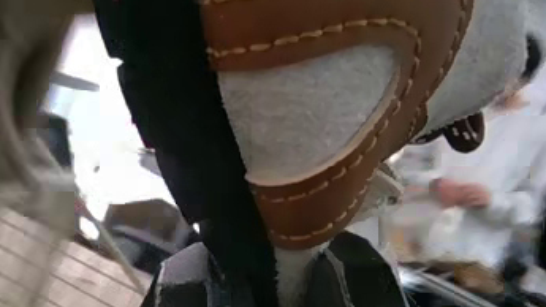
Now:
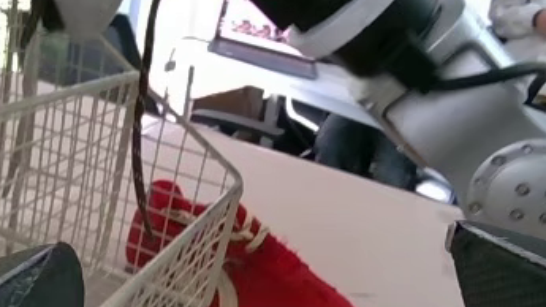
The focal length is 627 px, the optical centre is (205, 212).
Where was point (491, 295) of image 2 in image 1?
on the gripper
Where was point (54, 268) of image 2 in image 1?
on the gripper
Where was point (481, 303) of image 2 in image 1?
on the gripper
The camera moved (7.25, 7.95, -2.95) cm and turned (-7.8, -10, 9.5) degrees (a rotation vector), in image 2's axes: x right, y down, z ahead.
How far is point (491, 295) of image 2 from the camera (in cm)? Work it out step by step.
In image 1: it moves with the camera, so can't triangulate
Depth ≈ 8.8 cm
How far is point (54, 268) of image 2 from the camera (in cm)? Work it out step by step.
In image 1: it moves with the camera, so can't triangulate
Depth ≈ 8.5 cm
